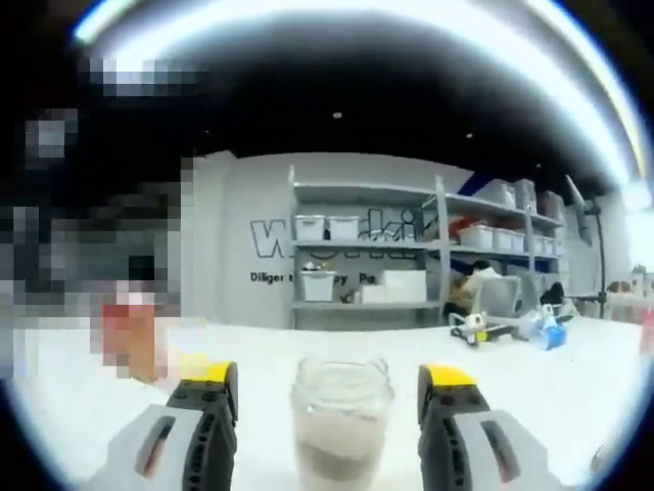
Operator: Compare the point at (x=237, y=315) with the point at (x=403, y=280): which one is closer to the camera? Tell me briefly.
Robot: Closer: the point at (x=403, y=280)
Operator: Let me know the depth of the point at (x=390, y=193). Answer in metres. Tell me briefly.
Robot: Looks like 2.11 meters.
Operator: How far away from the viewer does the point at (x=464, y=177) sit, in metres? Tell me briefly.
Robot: Estimated at 2.58 meters.
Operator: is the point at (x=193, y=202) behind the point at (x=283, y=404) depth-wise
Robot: yes
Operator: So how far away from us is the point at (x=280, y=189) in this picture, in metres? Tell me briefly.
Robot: Looks like 2.59 meters.
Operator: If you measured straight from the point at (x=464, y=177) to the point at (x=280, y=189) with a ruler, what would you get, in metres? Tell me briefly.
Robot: roughly 2.66 meters
